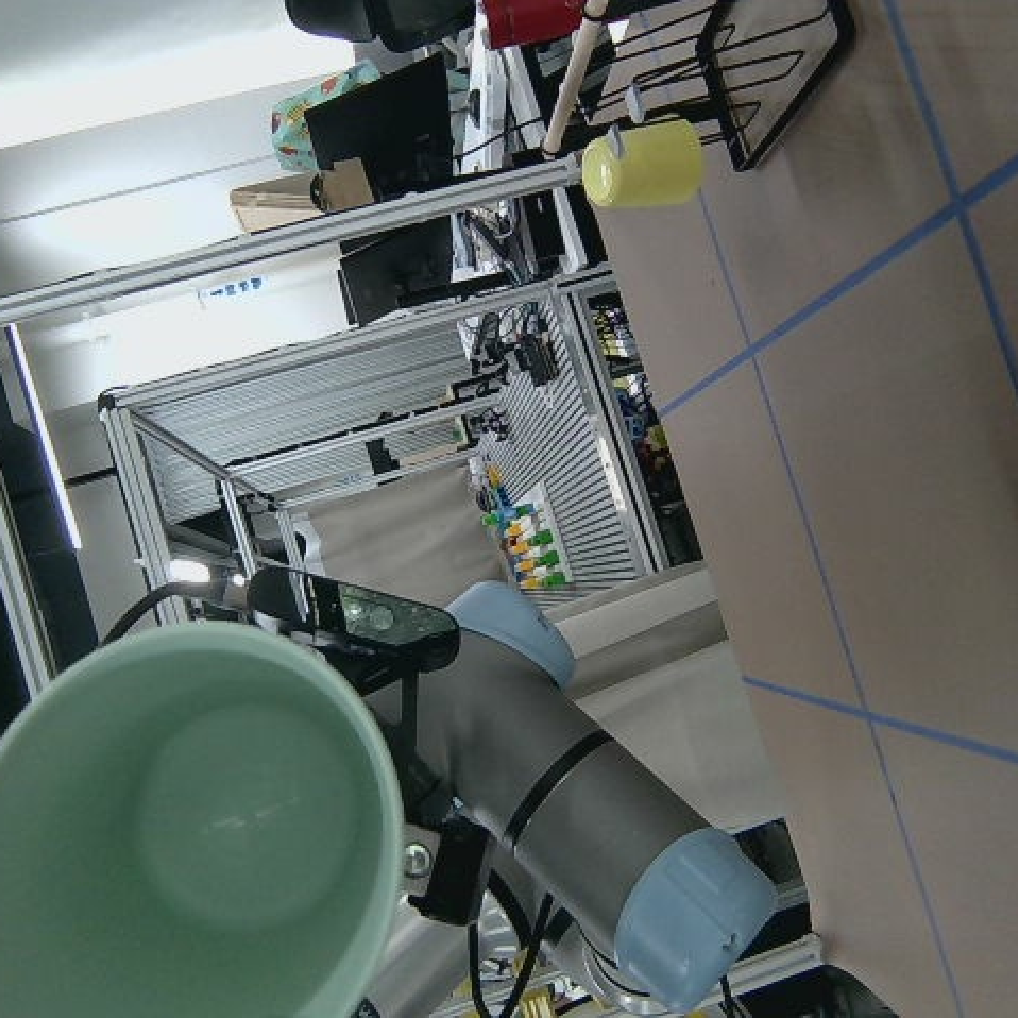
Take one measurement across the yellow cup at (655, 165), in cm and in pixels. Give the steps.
Real size ~ 10.3 cm
Edges: (582, 180), (701, 156)
Apparent size = sqrt((701 - 582)**2 + (180 - 156)**2) = 121 px
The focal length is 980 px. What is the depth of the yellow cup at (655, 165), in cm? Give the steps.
Distance = focal length * real size / apparent size = 980 * 10.3 / 121 = 83.4 cm
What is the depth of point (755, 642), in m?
1.322
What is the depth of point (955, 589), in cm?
78.6
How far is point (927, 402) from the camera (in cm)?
74.4
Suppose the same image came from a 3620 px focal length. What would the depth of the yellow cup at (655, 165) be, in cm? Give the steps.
Distance = focal length * real size / apparent size = 3620 * 10.3 / 121 = 308.1 cm
